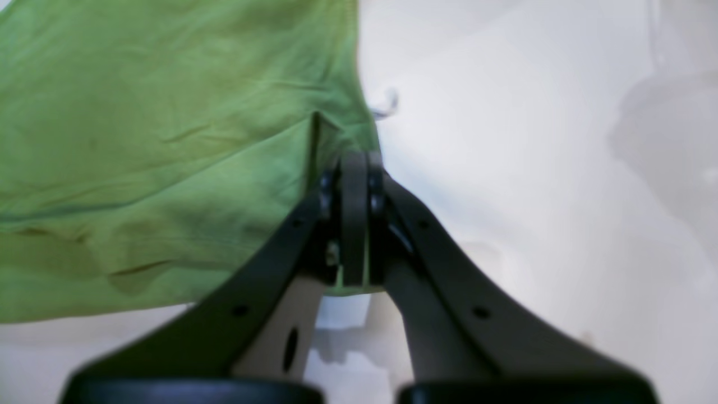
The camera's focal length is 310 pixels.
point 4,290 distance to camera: 9 inches.
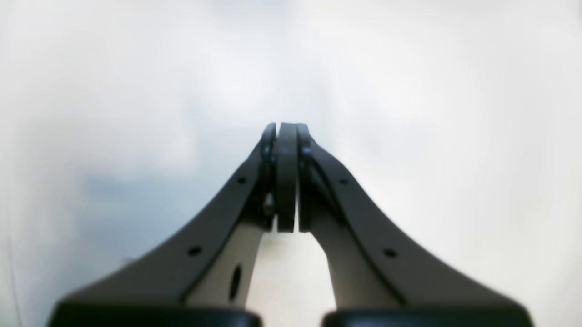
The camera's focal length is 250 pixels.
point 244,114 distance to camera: 6 inches.
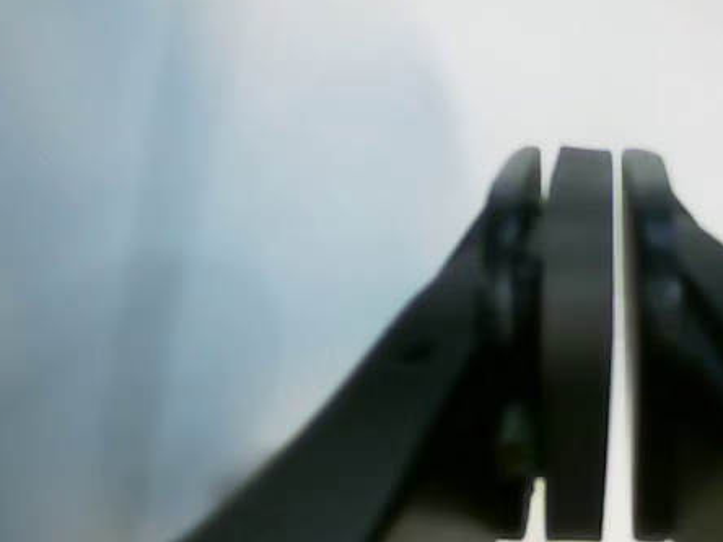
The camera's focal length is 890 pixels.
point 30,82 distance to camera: 7 inches.
